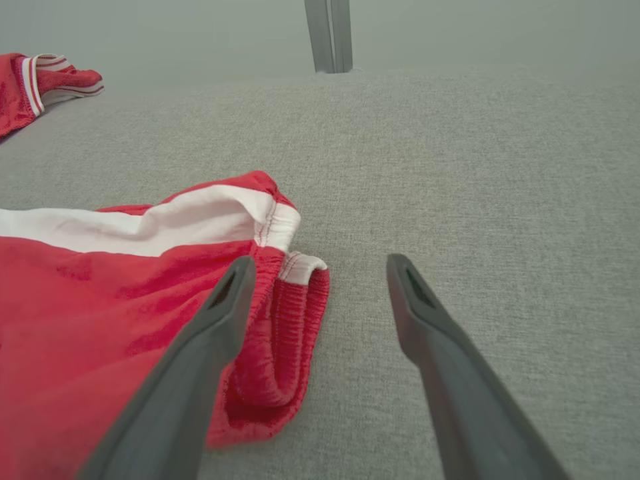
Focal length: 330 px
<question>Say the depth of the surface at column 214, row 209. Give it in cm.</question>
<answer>15.9 centimeters.</answer>
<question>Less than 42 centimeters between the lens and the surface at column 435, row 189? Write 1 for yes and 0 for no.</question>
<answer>1</answer>
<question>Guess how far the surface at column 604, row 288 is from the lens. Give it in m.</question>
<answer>0.163 meters.</answer>
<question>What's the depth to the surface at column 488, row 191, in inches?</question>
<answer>8.2 inches.</answer>
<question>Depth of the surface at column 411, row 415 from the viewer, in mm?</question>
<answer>142 millimeters.</answer>
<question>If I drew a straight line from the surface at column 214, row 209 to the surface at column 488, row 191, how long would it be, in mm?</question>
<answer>165 millimeters.</answer>
